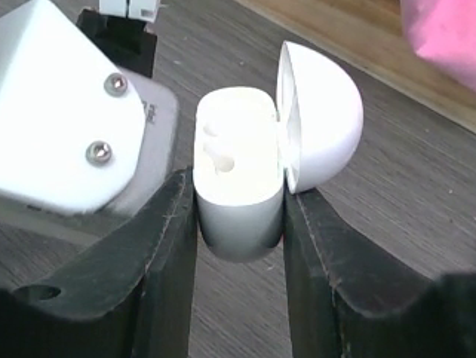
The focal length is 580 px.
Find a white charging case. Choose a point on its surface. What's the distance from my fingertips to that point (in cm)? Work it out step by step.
Where the fingertips would meet: pixel (240, 186), depth ≈ 14.9 cm
White charging case: pixel (258, 146), depth ≈ 13.7 cm
Forward = object depth - fingertip depth = 13.7 - 14.9 = -1.2 cm
Right of the fingertips ≈ 0.5 cm
Down from the fingertips ≈ -1.1 cm
Distance = √(forward² + right² + down²) = √((-1.2)² + 0.5² + (-1.1)²) = 1.7 cm
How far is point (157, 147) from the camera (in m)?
0.142
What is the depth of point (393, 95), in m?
0.381
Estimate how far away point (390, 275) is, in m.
0.081
